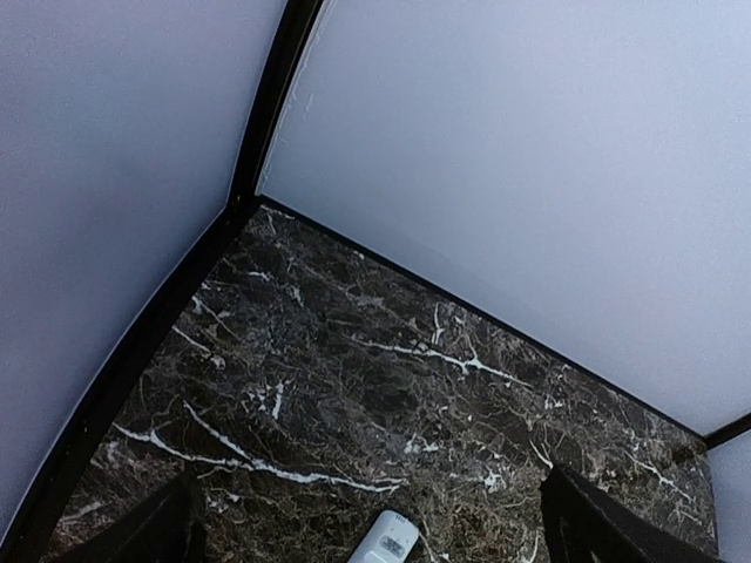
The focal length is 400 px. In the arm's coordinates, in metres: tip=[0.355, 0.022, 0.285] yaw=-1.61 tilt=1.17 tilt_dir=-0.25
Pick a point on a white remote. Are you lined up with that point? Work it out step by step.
White remote: at (392, 536)
Where the gripper would land if it went straight down: (235, 537)
Error right in the picture ≈ 0.139 m
Error up in the picture ≈ 0.009 m
Picture right, in the arm's axes = (cos(yaw), sin(yaw)) = (cos(-1.61), sin(-1.61)) = (-0.039, -0.999)
Picture up, in the arm's axes = (-sin(yaw), cos(yaw)) = (0.999, -0.039)
Move = error right × picture right + error up × picture up = 0.139 × (-0.039, -0.999) + 0.009 × (0.999, -0.039) = (0.004, -0.139) m
Goal = tip + move = (0.355, 0.022) + (0.004, -0.139) = (0.359, -0.117) m
Length of the move = √(0.004² + (-0.139)²) = 0.139 m
Lined up (within 0.02 m)? 0.139 ≥ 0.02, so no
